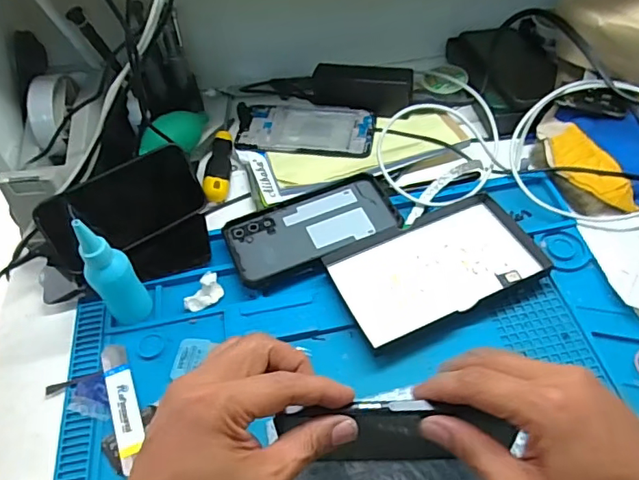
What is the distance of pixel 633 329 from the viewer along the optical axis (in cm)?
42.7

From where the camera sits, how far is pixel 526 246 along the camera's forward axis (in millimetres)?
474

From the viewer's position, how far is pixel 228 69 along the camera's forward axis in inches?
26.94

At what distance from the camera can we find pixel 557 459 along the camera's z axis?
0.26m

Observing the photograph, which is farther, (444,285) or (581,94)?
(581,94)

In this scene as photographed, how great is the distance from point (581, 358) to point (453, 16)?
472 millimetres

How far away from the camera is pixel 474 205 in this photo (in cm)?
51.0

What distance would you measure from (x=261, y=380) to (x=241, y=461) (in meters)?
0.04

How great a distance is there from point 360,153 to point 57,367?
1.183 feet

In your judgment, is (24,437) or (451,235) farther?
(451,235)

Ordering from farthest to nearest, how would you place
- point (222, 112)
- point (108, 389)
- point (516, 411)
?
point (222, 112)
point (108, 389)
point (516, 411)

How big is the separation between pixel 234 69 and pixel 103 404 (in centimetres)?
45.2

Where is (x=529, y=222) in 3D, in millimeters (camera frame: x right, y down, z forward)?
(211, -18, 520)

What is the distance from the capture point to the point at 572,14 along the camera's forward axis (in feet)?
1.79

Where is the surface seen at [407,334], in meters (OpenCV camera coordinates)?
(0.071, 0.077, 0.420)

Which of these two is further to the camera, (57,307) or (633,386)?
(57,307)

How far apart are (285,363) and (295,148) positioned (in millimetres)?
315

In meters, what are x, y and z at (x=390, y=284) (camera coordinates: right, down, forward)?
(0.064, 0.040, 0.463)

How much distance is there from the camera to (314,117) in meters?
0.61

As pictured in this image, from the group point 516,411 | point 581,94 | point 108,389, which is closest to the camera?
point 516,411

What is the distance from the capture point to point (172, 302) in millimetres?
477

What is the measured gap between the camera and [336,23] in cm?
68.7

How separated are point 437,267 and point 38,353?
36.4 cm
